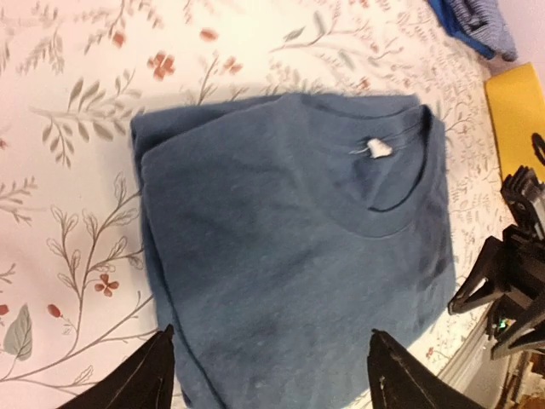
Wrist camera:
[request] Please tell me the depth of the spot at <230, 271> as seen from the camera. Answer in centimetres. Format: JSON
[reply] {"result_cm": 15.7}
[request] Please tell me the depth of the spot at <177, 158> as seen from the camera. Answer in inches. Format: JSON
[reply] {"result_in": 5.6}
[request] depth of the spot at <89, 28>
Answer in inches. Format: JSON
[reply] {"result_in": 4.9}
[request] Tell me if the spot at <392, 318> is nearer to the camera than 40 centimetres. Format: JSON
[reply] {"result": true}
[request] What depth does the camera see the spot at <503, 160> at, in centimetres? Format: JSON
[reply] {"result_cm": 44.4}
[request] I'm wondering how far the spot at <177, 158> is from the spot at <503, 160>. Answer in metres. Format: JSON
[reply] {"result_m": 0.596}
